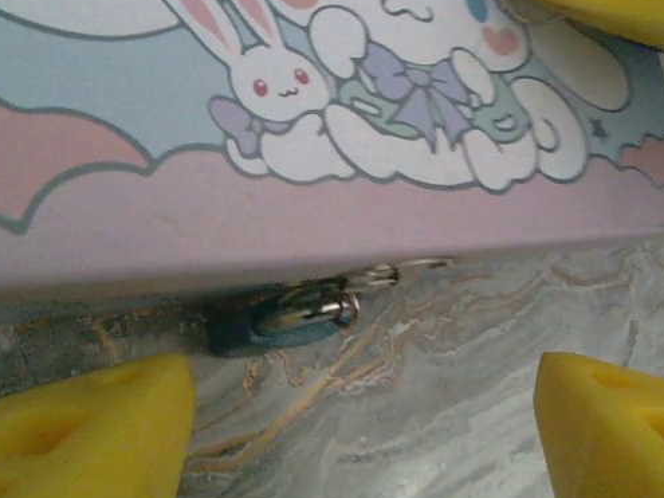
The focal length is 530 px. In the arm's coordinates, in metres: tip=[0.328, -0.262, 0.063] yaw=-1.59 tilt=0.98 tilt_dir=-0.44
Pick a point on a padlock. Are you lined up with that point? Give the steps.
Padlock: at (277, 322)
Going straight down, the gripper lands at: (264, 391)
Offset right in the picture ~ -0.012 m, ignoring height (the point only appears right of the landing spot because of the viewpoint)
Offset up in the picture ~ 0.011 m
Picture right, in the arm's axes = (cos(yaw), sin(yaw)) = (cos(-1.59), sin(-1.59)) = (-0.019, -1.000)
Picture up, in the arm's axes = (-sin(yaw), cos(yaw)) = (1.000, -0.019)
Move = offset right * picture right + offset up * picture up = -0.012 * (-0.019, -1.000) + 0.011 * (1.000, -0.019) = (0.011, 0.012) m
New position = tip + move = (0.328, -0.262) + (0.011, 0.012) = (0.339, -0.250) m
Length of the move = sqrt(0.011**2 + 0.012**2) = 0.016 m
Lined up (within 0.02 m)? 0.016 < 0.02, so yes
